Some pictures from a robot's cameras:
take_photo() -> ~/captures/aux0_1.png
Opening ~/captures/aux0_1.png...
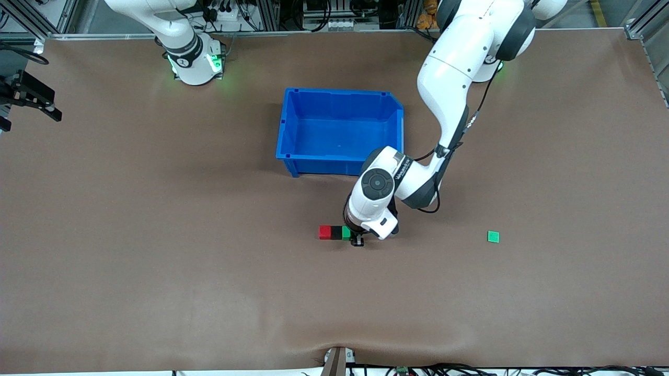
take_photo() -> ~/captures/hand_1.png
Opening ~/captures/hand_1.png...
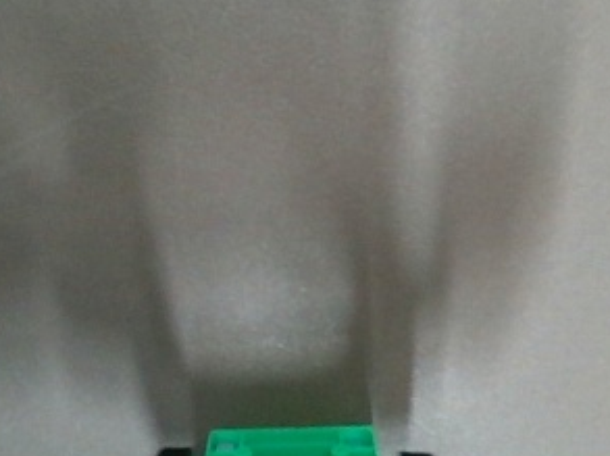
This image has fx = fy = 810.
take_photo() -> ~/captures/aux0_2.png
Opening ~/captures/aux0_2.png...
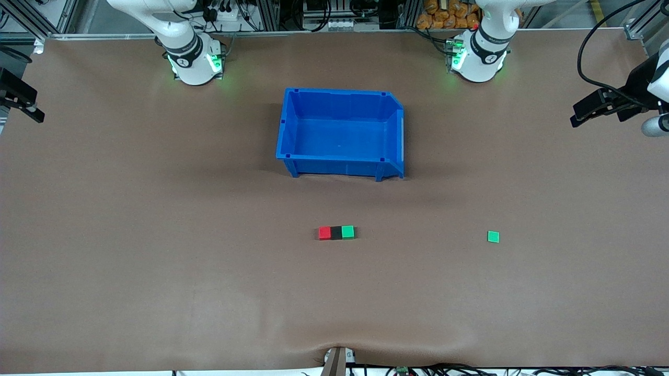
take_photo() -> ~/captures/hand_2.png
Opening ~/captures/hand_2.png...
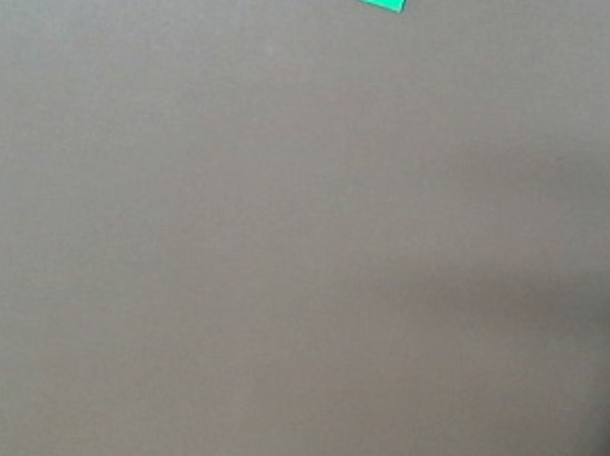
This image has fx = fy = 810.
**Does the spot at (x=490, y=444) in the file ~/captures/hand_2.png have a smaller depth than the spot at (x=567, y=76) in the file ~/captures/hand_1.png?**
no

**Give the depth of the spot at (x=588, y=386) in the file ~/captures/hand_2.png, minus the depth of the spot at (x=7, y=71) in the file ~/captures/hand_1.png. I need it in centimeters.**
47.2 cm

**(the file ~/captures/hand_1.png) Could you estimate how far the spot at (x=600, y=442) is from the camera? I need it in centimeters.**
17.7 cm

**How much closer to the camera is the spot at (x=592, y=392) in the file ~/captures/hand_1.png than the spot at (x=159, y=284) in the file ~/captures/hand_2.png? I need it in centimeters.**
45.6 cm

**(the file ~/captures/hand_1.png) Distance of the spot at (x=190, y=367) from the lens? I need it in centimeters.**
16.9 cm

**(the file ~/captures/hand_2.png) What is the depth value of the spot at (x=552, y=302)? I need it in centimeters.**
60.9 cm

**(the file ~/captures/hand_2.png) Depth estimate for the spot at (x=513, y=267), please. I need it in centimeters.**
60.5 cm

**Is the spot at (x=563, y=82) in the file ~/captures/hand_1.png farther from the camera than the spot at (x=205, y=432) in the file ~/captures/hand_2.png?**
no

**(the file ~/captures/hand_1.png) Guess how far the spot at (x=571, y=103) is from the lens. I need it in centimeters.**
15.4 cm

